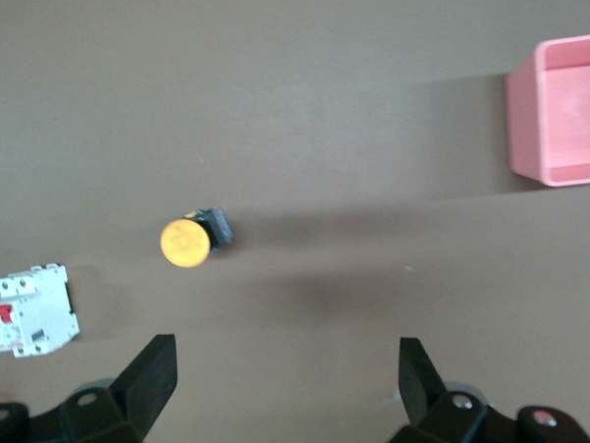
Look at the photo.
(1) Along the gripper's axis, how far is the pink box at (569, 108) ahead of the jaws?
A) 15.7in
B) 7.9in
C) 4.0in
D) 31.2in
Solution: B)
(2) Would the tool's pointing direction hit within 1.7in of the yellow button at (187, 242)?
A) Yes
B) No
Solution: B)
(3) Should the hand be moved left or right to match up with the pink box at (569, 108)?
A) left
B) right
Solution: B)
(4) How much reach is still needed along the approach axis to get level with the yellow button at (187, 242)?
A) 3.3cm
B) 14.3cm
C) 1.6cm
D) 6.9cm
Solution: B)
